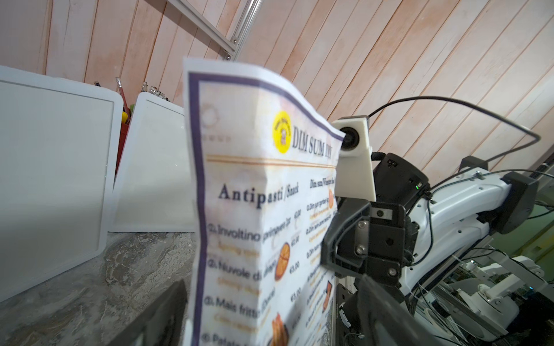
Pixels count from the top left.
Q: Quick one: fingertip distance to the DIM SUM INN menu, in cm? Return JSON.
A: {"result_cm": 6.9}
